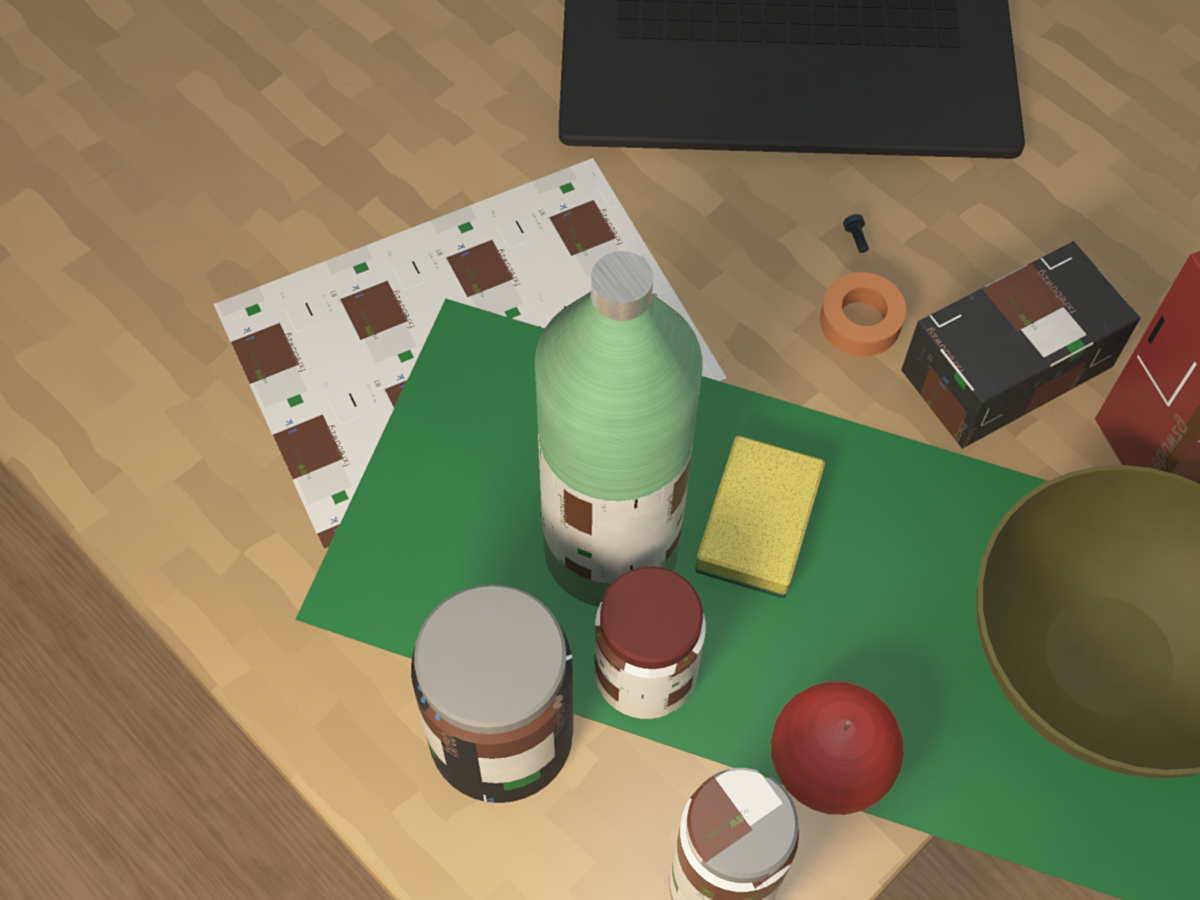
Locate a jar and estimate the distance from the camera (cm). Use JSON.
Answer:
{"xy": [648, 642], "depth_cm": 91.6}

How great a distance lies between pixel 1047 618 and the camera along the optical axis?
3.369 feet

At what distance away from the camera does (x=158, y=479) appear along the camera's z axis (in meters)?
1.073

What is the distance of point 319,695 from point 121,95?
0.511 metres

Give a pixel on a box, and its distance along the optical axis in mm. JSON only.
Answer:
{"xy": [1018, 343], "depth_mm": 1054}

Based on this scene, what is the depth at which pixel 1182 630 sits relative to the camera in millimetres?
1022

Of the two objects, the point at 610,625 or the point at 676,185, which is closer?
the point at 610,625

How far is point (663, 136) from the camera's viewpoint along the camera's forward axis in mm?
1197

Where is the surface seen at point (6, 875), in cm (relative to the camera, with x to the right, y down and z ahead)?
(-60.4, 43.3, 164.4)

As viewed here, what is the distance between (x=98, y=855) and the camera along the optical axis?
1655 mm

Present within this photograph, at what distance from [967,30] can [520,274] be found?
1.331ft

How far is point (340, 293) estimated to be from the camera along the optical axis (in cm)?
114.3

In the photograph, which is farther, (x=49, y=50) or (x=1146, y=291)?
(x=49, y=50)

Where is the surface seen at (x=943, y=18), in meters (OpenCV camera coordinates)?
(0.266, -0.334, 1.252)

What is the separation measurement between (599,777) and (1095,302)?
1.479 feet

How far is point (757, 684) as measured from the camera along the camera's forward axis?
1.010m

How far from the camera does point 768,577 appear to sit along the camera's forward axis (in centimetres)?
101.8

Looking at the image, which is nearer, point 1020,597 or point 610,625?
point 610,625

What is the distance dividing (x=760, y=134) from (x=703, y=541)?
34.2cm
